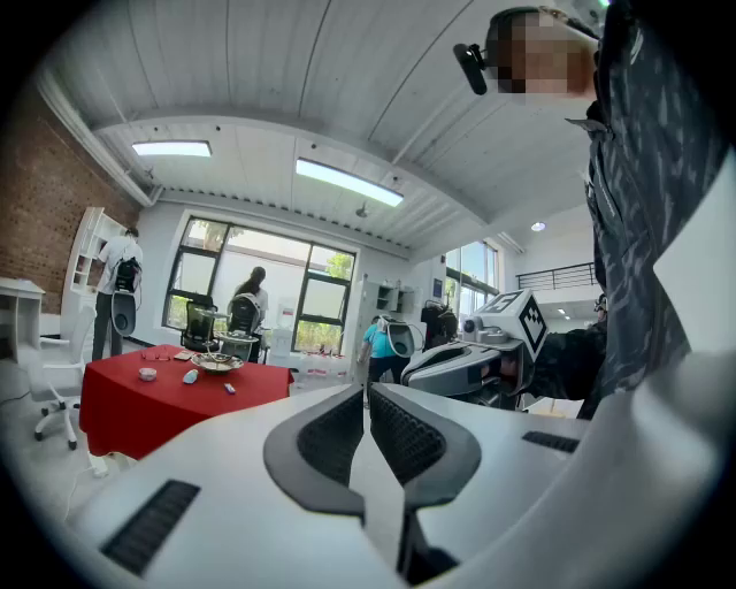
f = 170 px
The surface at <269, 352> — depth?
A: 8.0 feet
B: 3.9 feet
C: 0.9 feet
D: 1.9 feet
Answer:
A
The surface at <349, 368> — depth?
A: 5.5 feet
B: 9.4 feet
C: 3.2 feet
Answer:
B
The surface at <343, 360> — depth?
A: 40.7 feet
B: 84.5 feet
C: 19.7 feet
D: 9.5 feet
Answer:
D
